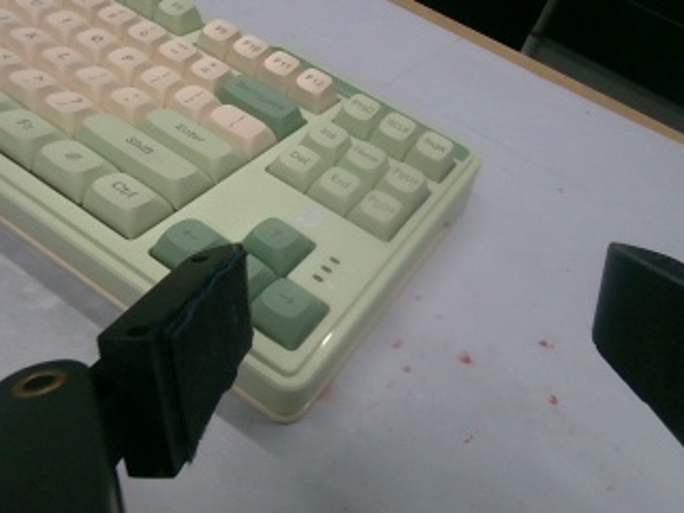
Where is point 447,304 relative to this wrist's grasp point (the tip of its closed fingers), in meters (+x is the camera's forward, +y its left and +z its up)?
(0.082, -0.025, -0.012)

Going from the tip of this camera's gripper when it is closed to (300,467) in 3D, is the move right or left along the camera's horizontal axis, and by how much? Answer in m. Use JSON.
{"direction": "left", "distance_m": 0.032}

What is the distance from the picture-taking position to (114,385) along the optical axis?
69 mm

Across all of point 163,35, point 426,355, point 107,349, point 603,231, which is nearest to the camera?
point 107,349

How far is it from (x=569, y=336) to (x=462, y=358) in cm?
5.6

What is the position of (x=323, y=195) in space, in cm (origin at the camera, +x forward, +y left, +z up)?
(18.0, 0.6, 2.3)

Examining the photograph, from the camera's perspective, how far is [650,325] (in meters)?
0.080

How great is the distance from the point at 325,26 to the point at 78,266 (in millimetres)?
280

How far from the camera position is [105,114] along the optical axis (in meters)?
0.185

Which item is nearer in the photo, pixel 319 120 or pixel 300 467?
pixel 300 467

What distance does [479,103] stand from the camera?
329 millimetres

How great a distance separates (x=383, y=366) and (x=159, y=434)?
106 millimetres

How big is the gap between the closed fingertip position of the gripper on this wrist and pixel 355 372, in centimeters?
6.2

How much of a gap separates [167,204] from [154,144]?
2.8 centimetres

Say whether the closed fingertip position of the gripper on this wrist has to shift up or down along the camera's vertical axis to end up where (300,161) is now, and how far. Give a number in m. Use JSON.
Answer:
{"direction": "up", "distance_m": 0.046}

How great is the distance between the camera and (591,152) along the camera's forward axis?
31.7cm

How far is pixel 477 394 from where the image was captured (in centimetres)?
16.6

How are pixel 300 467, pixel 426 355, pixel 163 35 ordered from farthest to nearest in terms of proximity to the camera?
pixel 163 35
pixel 426 355
pixel 300 467

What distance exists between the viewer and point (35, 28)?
8.29 inches

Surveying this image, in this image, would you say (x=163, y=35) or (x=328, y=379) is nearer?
(x=328, y=379)

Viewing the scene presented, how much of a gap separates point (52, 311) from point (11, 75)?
0.095 metres

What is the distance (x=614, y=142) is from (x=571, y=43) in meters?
1.365

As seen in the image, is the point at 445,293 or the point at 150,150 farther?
the point at 445,293

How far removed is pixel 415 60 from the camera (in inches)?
14.00

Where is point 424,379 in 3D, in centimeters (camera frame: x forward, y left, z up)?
(16.6, -3.0, -4.5)

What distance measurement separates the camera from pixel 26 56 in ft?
0.664

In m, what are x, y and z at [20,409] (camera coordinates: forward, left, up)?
(0.062, 0.040, -0.019)
